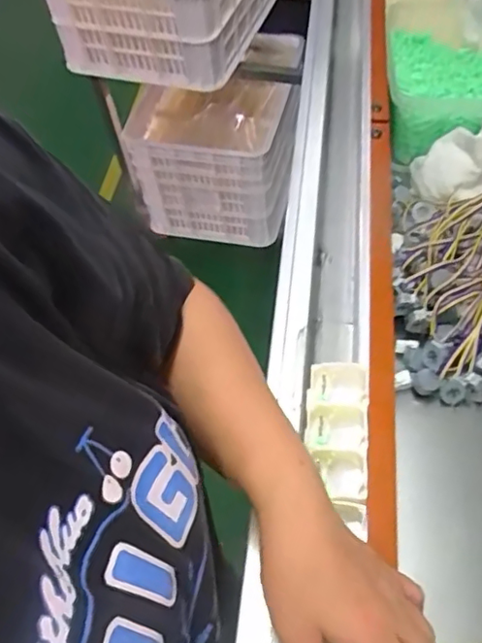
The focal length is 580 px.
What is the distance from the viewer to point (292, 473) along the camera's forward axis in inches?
12.95

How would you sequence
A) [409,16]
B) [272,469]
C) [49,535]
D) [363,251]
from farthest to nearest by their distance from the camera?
[409,16]
[363,251]
[272,469]
[49,535]

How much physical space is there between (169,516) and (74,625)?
73mm

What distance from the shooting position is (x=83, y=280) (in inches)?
10.06

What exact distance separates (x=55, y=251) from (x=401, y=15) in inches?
40.01

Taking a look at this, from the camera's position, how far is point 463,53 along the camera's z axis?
2.769ft

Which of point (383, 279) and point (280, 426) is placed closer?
point (280, 426)

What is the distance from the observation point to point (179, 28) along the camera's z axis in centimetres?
113.6

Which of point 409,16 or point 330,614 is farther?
point 409,16

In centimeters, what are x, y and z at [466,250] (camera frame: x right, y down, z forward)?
(25.2, -7.8, 62.3)

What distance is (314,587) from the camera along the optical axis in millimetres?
300

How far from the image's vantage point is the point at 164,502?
28.0cm

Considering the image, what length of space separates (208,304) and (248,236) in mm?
1227

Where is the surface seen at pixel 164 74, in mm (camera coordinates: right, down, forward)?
(-150, -499, 1213)

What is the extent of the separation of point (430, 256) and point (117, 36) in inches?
34.13

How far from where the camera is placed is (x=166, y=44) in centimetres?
116.9

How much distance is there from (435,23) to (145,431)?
992 millimetres

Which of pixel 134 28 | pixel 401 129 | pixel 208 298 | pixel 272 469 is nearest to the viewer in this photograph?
pixel 272 469

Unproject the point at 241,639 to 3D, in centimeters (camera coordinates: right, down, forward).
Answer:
(0.2, 19.1, 34.4)

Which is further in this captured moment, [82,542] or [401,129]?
[401,129]

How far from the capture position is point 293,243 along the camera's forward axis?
0.577 metres

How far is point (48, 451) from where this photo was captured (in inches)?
9.21

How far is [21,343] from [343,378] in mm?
262
